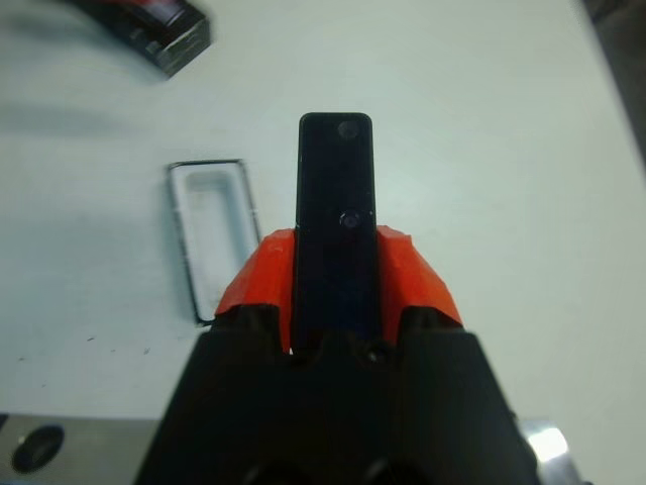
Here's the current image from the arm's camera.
In camera coordinates, the box at (215, 237) has a depth of 21.4 cm.
Depth-wise, of point (33, 345) and point (503, 116), the nearer is point (33, 345).
A straight line from the box at (215, 237) to point (503, 116) would be 33.4 cm long.
The segment joining point (422, 59) and point (172, 152) has a length of 26.6 cm.
Judging by eye, point (350, 90) is 27.7 cm from the camera.
